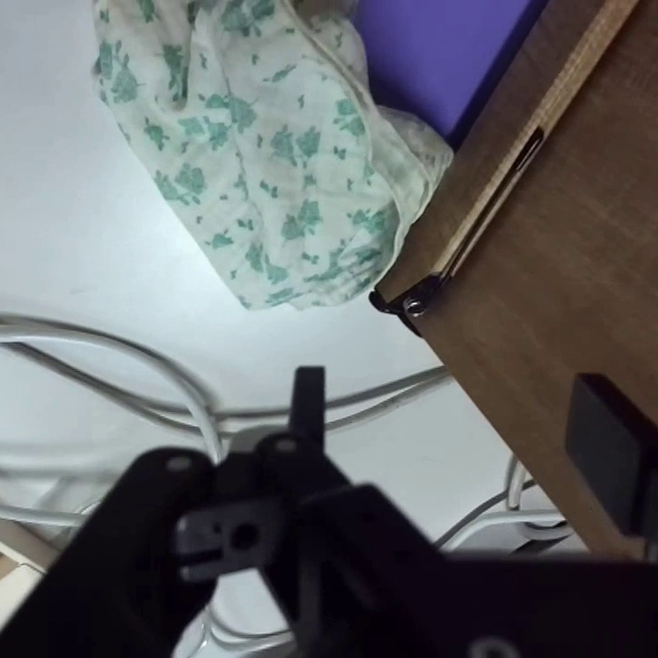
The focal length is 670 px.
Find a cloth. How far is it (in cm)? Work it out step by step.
Location: (262, 145)
Edge pixels: (160, 192), (366, 56)
Apparent size = √((366 − 160)² + (192 − 56)²) = 247 px
True size ≈ 11.7 cm
Distance from the camera = focal length × true size ÷ apparent size = 670 × 11.7 ÷ 247 = 31.7 cm
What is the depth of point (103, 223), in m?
0.361
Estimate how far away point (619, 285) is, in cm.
28.2
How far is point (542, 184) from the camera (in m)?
0.317
